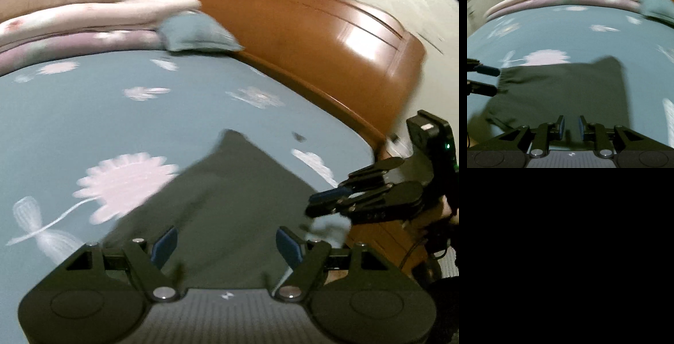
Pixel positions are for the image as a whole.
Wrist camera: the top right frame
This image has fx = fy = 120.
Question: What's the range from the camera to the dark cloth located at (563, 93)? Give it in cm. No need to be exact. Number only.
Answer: 24

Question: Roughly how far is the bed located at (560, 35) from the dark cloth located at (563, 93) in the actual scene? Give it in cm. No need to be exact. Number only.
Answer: 28

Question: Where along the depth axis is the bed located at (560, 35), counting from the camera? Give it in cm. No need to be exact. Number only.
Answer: 43

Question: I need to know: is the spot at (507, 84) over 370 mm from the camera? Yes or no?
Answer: No

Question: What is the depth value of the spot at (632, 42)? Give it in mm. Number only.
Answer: 378

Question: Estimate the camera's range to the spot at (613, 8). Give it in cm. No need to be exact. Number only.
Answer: 70

